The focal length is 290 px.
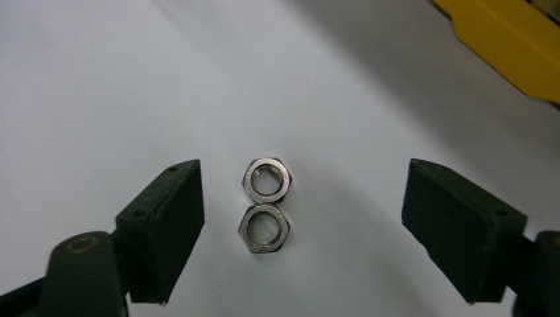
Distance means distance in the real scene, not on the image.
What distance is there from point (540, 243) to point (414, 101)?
0.10 metres

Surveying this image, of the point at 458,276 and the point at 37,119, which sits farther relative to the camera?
the point at 37,119

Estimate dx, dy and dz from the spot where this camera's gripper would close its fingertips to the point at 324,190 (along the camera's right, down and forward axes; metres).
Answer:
(0.013, 0.009, 0.028)

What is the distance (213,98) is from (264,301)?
4.08 inches

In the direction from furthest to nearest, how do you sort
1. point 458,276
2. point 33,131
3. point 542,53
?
point 33,131, point 542,53, point 458,276

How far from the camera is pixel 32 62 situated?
159mm

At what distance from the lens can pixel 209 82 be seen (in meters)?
0.15

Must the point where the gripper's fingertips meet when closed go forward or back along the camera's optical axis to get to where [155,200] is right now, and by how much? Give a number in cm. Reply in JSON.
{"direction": "back", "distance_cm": 4.2}

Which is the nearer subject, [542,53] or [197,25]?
[542,53]

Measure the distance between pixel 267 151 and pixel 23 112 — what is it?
0.13 metres

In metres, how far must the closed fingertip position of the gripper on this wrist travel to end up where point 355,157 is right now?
0.04

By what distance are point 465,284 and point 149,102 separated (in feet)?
0.51

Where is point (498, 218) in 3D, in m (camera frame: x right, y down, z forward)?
(0.047, 0.013, 0.061)

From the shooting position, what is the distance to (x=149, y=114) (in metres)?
0.15

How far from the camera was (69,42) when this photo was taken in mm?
162

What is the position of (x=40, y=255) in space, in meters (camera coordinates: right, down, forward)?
(-0.115, 0.047, 0.138)

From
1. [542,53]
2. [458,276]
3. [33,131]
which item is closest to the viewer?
[458,276]

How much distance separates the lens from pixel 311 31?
0.520ft

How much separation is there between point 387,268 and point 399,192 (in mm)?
36

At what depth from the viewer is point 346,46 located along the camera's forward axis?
156 mm

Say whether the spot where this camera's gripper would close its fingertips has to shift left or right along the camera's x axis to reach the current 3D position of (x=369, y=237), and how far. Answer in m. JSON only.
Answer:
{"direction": "right", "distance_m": 0.034}

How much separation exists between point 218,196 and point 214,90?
5.6cm

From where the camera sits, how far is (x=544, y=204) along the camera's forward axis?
0.14 metres

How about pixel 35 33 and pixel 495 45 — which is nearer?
pixel 495 45

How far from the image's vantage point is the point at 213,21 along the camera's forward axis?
0.530ft

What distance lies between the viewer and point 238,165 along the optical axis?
0.14 m

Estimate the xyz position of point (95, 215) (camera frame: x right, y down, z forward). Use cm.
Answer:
(-9.1, 2.9, 14.1)
